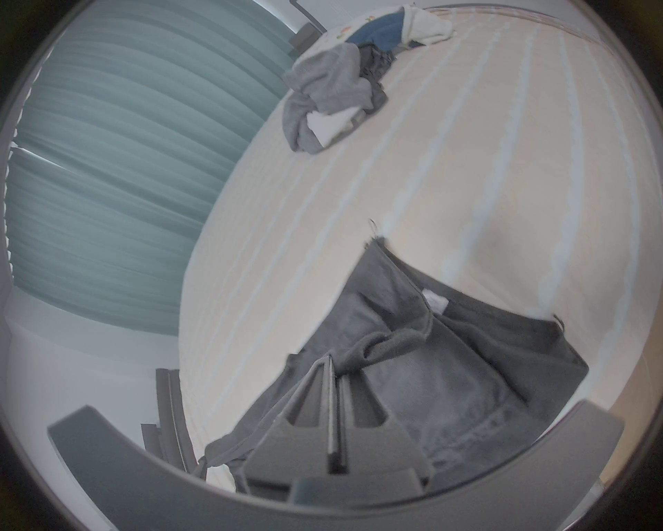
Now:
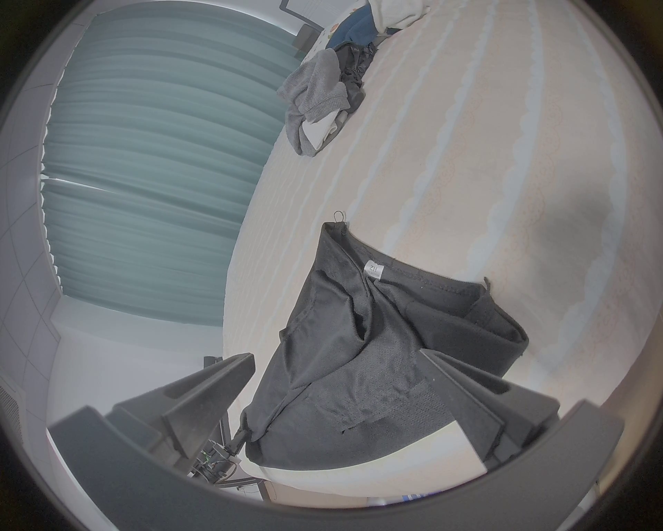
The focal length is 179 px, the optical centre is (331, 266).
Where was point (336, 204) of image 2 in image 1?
[360, 213]
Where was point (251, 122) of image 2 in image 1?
[230, 114]
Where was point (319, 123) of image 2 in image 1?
[333, 116]
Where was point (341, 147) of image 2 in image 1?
[359, 148]
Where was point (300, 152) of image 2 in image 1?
[296, 148]
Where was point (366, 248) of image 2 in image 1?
[418, 273]
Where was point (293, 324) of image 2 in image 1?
[301, 363]
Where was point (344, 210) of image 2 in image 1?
[377, 221]
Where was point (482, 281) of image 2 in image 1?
[553, 318]
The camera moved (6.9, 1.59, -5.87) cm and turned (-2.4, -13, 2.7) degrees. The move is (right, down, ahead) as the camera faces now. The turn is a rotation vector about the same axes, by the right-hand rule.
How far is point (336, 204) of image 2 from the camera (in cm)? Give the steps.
In image 1: (360, 213)
Lens distortion: small
With the camera's turn undone = (360, 213) rotated by (2.4, 13, -2.7) degrees = (402, 199)
Parallax in x = 402 - 336 = 66 px
Pixels from centre = 402 - 331 = 71 px
Depth = (focal length · move right - pixels from centre · move ahead) / parallax = (179 · 6.9 - 71 · (-5.87)) / 66 = (1235.1 - (-416.77)) / 66 = 1651.87 / 66 = 25.0 cm
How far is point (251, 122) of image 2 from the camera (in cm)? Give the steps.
In image 1: (230, 114)
Lens distortion: too large to triangulate
Depth ≈ 109.1 cm
